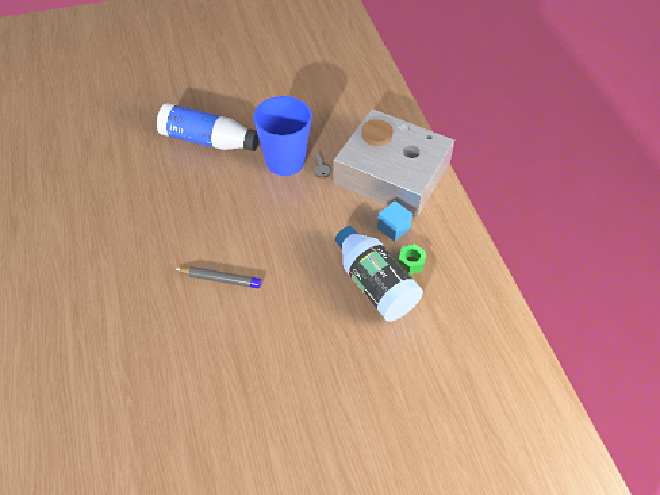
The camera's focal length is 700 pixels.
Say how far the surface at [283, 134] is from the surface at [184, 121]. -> 5.5 inches.
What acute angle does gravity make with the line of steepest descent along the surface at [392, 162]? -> 90 deg.
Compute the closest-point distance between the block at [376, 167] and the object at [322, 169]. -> 0.5 inches.
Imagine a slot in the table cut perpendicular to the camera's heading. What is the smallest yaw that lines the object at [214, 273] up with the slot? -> 11 deg.
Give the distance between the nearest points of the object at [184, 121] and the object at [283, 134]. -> 0.5 inches.
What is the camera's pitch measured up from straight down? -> 36 deg.
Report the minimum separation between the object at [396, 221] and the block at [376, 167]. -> 0.5 inches.
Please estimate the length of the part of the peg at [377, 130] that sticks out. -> 0.4 inches.
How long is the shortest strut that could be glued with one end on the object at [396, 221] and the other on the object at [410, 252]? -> 0.9 inches.
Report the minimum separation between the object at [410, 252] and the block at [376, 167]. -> 2.2 inches.
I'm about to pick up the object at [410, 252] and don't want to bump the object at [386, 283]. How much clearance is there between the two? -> 0.6 inches.
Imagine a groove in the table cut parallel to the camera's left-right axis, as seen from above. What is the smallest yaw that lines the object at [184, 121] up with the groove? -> 18 deg.
